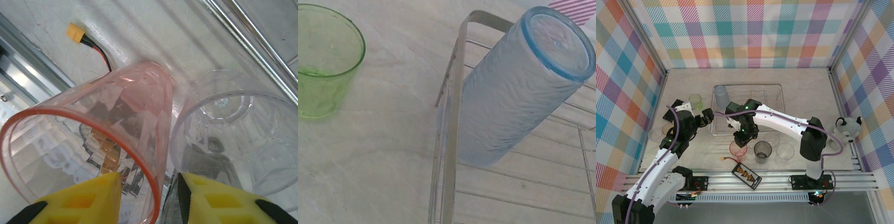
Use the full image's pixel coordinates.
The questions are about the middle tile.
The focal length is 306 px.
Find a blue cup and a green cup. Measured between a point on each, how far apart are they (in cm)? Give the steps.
Blue cup: pixel (517, 88), depth ≈ 22.0 cm
Green cup: pixel (311, 57), depth ≈ 29.2 cm
Offset across the image ≈ 18.9 cm
Depth offset = 29.2 − 22.0 = 7.2 cm
Total distance = √(offset across the image² + depth offset²) = √(18.9² + 7.2²) = 20.2 cm
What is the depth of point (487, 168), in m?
0.338
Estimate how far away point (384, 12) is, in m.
0.389
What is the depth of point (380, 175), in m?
0.281
